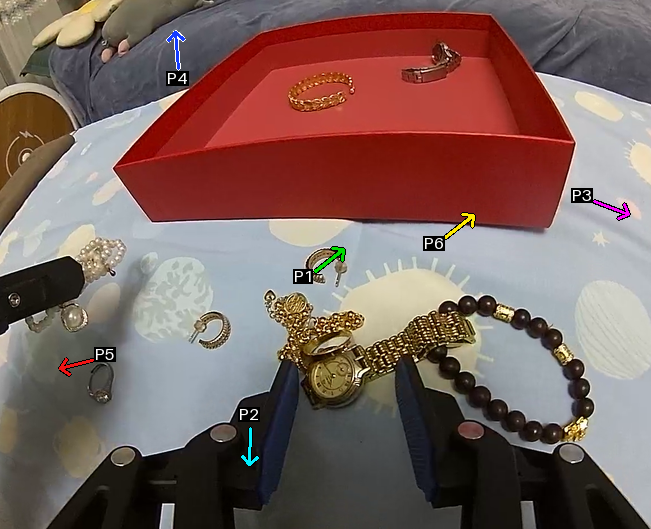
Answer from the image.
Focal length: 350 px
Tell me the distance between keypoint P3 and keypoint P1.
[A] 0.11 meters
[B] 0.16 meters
B
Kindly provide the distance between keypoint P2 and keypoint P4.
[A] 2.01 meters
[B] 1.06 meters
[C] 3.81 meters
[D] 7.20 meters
B
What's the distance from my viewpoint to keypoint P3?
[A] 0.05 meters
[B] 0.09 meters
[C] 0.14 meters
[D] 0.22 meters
C
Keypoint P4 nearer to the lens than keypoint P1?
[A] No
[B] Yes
A
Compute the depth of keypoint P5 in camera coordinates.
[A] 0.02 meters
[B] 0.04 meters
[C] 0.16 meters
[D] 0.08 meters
C
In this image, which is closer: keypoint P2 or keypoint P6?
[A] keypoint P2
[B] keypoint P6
A
